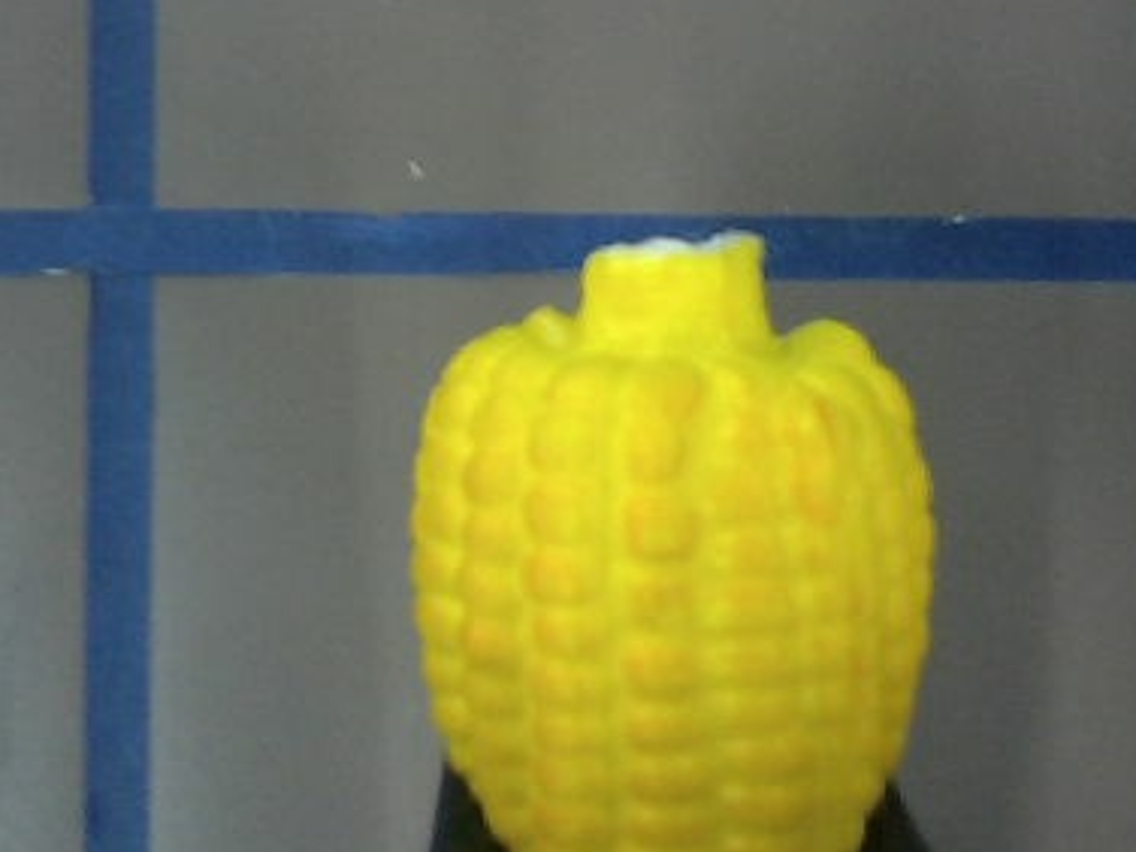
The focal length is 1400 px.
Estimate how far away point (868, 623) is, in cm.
12.8
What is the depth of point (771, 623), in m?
0.123
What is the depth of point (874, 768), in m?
0.131
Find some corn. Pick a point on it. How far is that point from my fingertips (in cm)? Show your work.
Where the fingertips would meet: at (657, 811), depth: about 16.0 cm
Corn: at (678, 536), depth: about 12.3 cm
Ahead = object depth - fingertip depth = 12.3 - 16.0 = -3.7 cm
Right of the fingertips: about -0.1 cm
Down from the fingertips: about -3.8 cm
Straight-line distance = sqrt(ahead^2 + right^2 + down^2) = sqrt((-3.7)^2 + (-0.1)^2 + (-3.8)^2) = 5.3 cm
